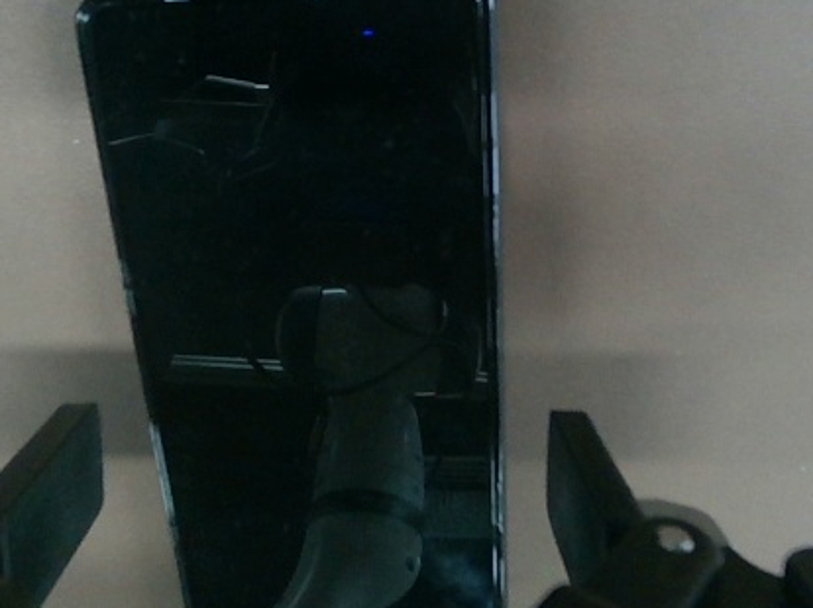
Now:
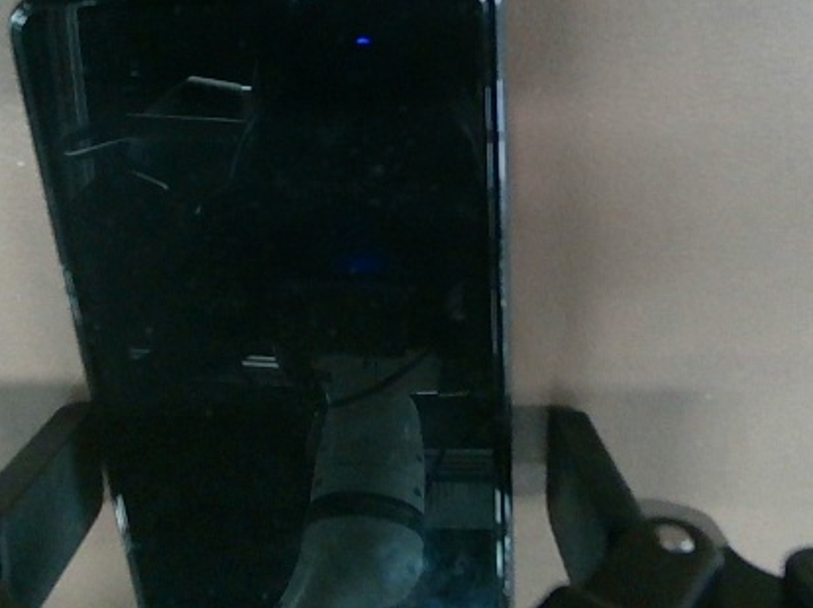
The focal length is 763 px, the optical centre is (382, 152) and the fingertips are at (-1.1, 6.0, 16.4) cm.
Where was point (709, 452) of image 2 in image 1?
[680, 407]
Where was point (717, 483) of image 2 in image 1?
[686, 435]
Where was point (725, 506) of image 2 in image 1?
[695, 459]
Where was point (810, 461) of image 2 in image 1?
[770, 415]
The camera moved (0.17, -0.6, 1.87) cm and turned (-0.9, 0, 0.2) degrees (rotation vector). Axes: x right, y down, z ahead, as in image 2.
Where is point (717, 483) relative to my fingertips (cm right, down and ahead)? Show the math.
Same point in image 1: (686, 435)
Lens distortion: small
Corrected for the turn = (686, 435) rotated by (0.9, 0, -0.2) degrees = (685, 420)
Disparity in y = 420 - 483 = -63 px
Pixels from centre = 420 - 152 = 268 px
Depth = (focal length · move down - pixels from centre · move ahead) / disparity = (763 · (-0.6) - 268 · 1.87) / (-63) = (-457.8 - 501.16) / (-63) = -958.96 / (-63) = 15.2 cm
Right of the camera ≈ 6.8 cm
Down from the camera ≈ 6.7 cm
From the fingertips = (right, down, depth) - fingertips = (6.8, 6.7, 15.2) - (-1.1, 6.0, 16.4) = (7.9, 0.7, -1.2) cm
Between the fingers? no
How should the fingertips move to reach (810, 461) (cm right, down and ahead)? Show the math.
Same point in image 1: (770, 415)
Lens distortion: small
Corrected for the turn = (770, 415) rotated by (0.9, 0, -0.2) degrees = (769, 400)
Disparity in y = 400 - 461 = -61 px
Pixels from centre = 400 - 152 = 248 px
Depth = (focal length · move down - pixels from centre · move ahead) / disparity = (763 · (-0.6) - 248 · 1.87) / (-61) = (-457.8 - 463.76) / (-61) = -921.56 / (-61) = 15.1 cm
Right of the camera ≈ 8.6 cm
Down from the camera ≈ 6.2 cm
From the fingertips = (right, down, depth) - fingertips = (8.6, 6.2, 15.1) - (-1.1, 6.0, 16.4) = (9.7, 0.2, -1.3) cm
Between the fingers? no
